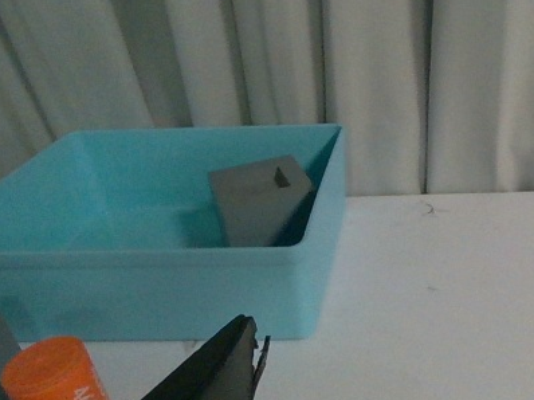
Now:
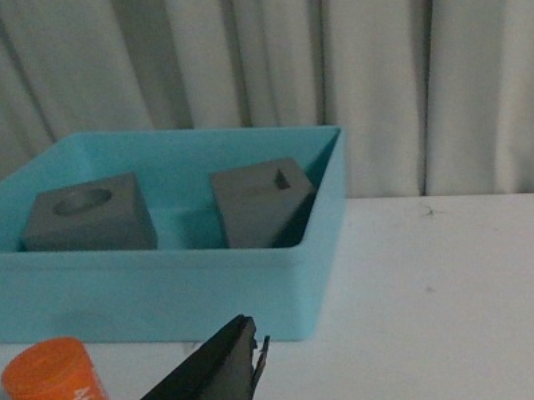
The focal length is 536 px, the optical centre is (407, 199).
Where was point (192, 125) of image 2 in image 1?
[192, 123]
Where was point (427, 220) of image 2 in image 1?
[428, 219]
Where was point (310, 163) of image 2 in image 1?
[310, 161]
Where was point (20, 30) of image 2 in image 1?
[19, 27]
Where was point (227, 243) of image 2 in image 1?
[227, 242]
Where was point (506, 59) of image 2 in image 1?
[507, 57]
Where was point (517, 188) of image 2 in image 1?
[518, 186]
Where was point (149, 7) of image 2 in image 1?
[149, 4]
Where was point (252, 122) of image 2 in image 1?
[252, 120]
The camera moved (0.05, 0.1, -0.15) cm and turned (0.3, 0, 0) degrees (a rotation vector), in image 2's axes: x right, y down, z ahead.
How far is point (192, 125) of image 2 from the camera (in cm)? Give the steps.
Same point in image 1: (192, 123)
Lens distortion: small
With the camera's turn undone = (192, 123) rotated by (-0.3, 0, 0) degrees = (192, 126)
Parallax in y = 126 - 125 = 1 px, too small to triangulate
Depth by eye: about 61.7 cm
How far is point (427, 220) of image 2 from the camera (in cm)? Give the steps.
Same point in image 1: (428, 219)
Lens distortion: small
With the camera's turn undone = (428, 219) rotated by (-0.3, 0, 0) degrees = (428, 222)
Parallax in y = 222 - 220 = 2 px, too small to triangulate
Depth by eye: about 61.2 cm
